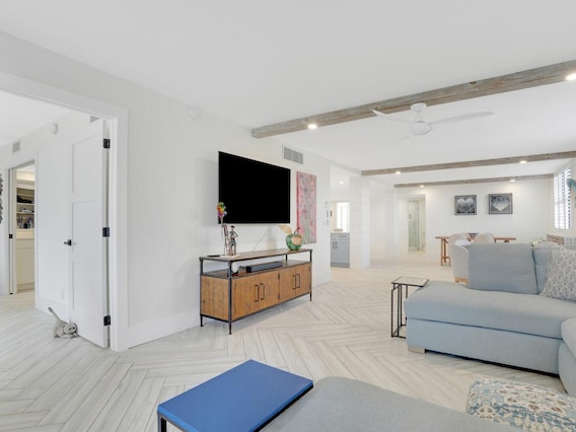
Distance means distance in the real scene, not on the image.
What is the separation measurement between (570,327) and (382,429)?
187cm

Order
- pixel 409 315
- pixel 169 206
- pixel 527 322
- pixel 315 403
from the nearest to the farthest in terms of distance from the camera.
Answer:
pixel 315 403 < pixel 527 322 < pixel 409 315 < pixel 169 206

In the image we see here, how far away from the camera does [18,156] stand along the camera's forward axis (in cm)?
473

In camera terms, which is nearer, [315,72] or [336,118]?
[315,72]

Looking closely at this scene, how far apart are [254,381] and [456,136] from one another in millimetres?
4694

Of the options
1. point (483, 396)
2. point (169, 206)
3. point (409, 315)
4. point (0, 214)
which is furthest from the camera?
point (0, 214)

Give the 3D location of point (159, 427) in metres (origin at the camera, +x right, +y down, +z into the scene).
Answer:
(-0.44, 0.72, 1.11)

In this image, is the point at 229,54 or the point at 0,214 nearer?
the point at 229,54

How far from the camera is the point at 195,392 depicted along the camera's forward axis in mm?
1238

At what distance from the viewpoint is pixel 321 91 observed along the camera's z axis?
127 inches

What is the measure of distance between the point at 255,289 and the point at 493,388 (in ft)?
8.34

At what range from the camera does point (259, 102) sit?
139 inches

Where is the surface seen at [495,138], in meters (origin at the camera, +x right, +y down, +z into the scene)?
(3.19, -1.19, 4.84)

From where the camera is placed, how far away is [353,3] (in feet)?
6.25

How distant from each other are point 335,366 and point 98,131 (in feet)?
9.64

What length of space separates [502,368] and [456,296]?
60cm

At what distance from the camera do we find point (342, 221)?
13627 millimetres

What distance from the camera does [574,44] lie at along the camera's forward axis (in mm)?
2298

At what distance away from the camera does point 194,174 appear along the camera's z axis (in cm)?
363

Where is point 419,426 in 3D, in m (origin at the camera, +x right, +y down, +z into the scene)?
(0.41, 0.66, 0.99)

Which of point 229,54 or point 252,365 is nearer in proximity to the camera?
point 252,365

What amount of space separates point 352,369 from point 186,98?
3.04 metres

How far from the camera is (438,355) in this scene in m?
2.71
